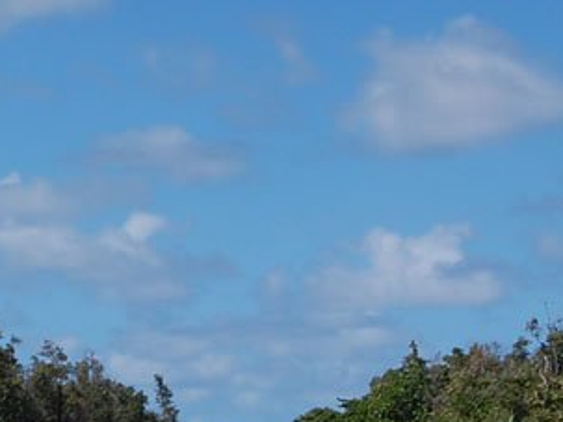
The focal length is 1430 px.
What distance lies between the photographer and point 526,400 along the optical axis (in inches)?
1815

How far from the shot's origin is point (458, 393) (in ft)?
202

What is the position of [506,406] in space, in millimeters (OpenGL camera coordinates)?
(7274, -6342, -48169)

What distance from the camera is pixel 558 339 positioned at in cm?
5816

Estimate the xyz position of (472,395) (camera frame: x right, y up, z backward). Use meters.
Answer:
(7.31, -7.07, -56.79)

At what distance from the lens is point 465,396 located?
57.5 meters

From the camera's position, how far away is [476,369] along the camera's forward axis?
2865 inches

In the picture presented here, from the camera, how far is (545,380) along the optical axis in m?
47.0

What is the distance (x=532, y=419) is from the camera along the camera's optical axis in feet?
142

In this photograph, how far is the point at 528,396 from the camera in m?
46.3

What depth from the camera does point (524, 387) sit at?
1923 inches
